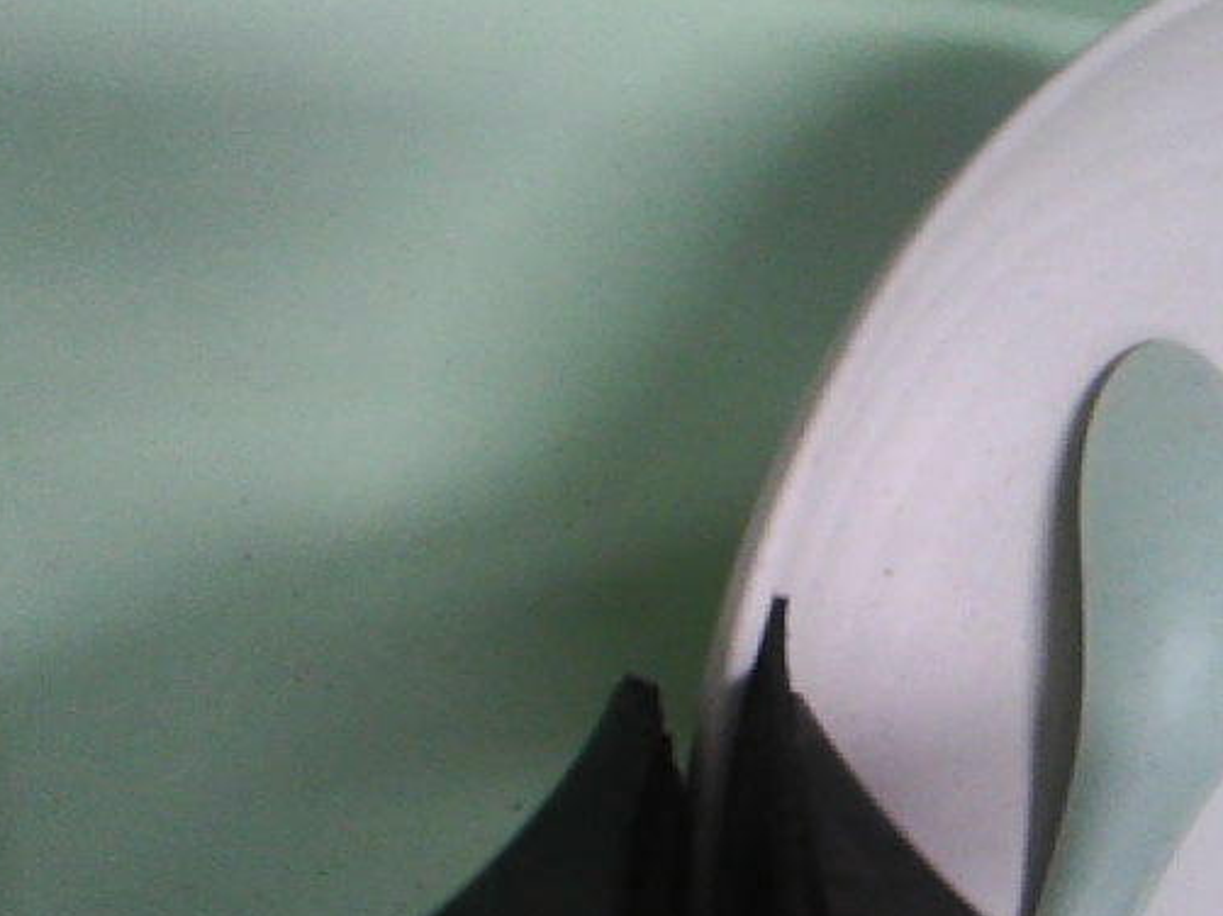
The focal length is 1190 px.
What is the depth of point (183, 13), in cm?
15.8
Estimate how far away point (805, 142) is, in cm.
20.6
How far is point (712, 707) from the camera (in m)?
0.115
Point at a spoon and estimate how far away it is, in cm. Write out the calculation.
Position in the image: (1187, 534)
Edges: (1144, 905), (1205, 360)
Apparent size = sqrt((1205 - 1144)**2 + (905 - 360)**2) = 548 px
Physical size ~ 8.3 cm
Depth = focal length * physical size / apparent size = 1190 * 8.3 / 548 = 18.0 cm
